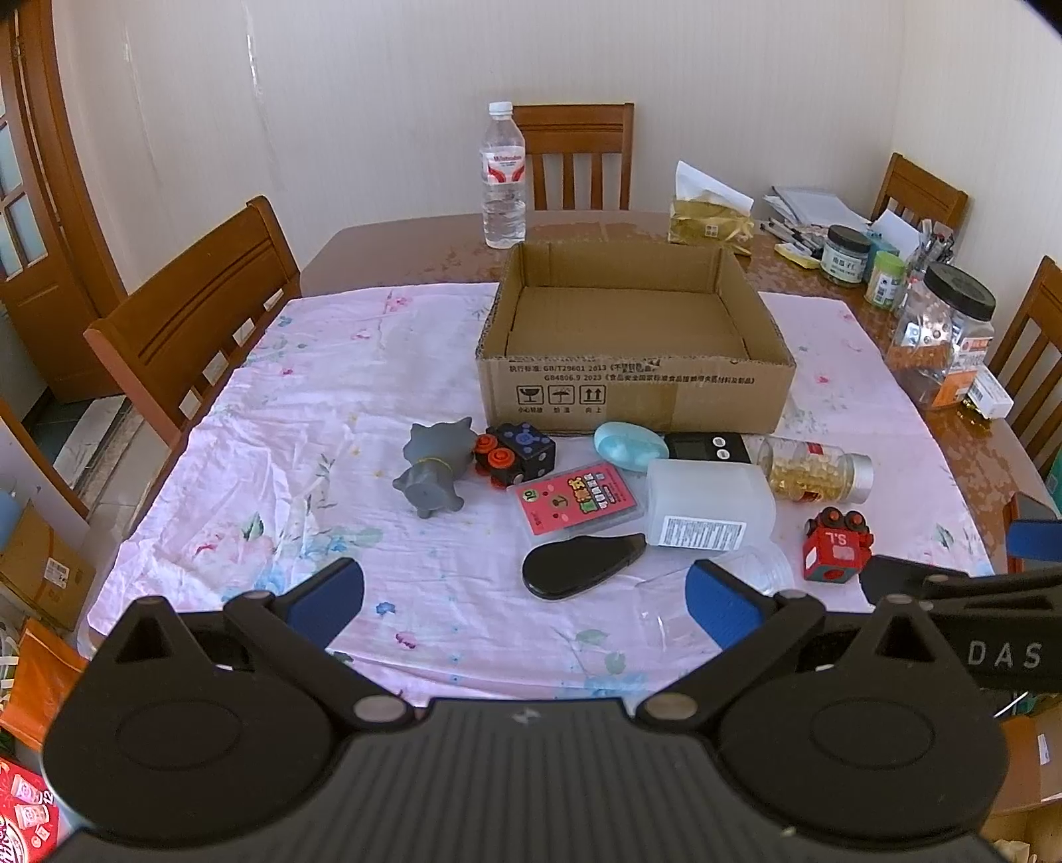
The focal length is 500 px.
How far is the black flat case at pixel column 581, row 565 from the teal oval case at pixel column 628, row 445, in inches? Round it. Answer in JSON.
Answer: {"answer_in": 4}
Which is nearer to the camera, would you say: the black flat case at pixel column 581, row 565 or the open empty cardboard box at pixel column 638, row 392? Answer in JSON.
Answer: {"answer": "black flat case"}
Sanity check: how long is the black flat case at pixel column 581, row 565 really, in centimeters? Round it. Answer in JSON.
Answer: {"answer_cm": 8}
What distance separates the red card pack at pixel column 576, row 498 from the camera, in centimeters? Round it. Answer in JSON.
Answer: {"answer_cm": 35}
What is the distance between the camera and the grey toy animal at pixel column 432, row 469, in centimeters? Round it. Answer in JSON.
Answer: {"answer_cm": 33}
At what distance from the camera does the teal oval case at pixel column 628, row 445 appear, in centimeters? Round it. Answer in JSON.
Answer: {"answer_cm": 36}
